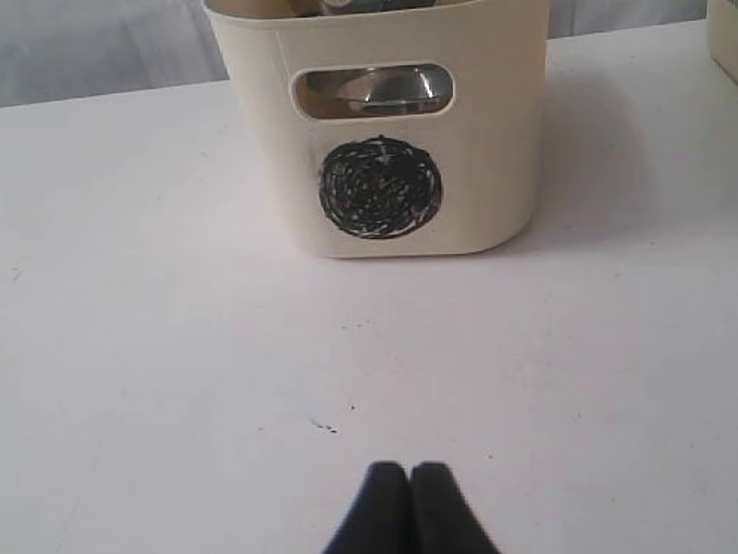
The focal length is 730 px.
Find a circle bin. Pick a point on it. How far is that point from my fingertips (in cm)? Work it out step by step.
Where the fingertips would meet: pixel (408, 515), depth ≈ 12.0 cm
Circle bin: pixel (395, 126), depth ≈ 36.6 cm
Forward = object depth − fingertip depth = 36.6 − 12.0 = 24.6 cm
Right of the fingertips ≈ -0.3 cm
Down from the fingertips ≈ -12.9 cm
Straight-line distance = √(forward² + right² + down²) = √(24.6² + (-0.3)² + (-12.9)²) = 27.8 cm
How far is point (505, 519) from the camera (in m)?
0.282
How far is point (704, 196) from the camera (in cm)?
44.9
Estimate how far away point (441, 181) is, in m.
0.386
